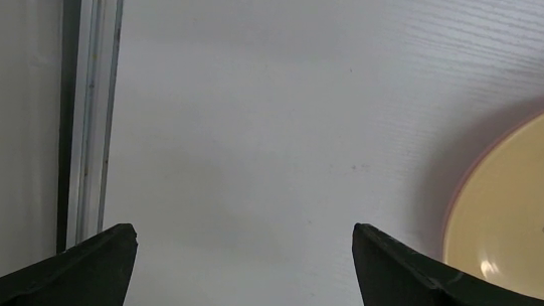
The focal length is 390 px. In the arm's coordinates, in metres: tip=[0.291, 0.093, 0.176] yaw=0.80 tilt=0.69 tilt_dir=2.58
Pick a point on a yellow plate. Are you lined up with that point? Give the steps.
Yellow plate: at (509, 238)
Spot straight below the gripper: (284, 164)
Gap right in the picture ≈ 0.160 m
Gap up in the picture ≈ -0.045 m
Picture right, in the arm's axes = (cos(yaw), sin(yaw)) = (cos(0.80), sin(0.80)) = (0.697, 0.717)
Picture up, in the arm's axes = (-sin(yaw), cos(yaw)) = (-0.717, 0.697)
Move = gap right × picture right + gap up × picture up = 0.160 × (0.697, 0.717) + (-0.045) × (-0.717, 0.697) = (0.144, 0.083) m
New position = tip + move = (0.291, 0.093) + (0.144, 0.083) = (0.435, 0.176) m
Distance to move = √(0.144² + 0.083²) = 0.166 m
Lined up (within 0.02 m)? 0.166 ≥ 0.02, so no
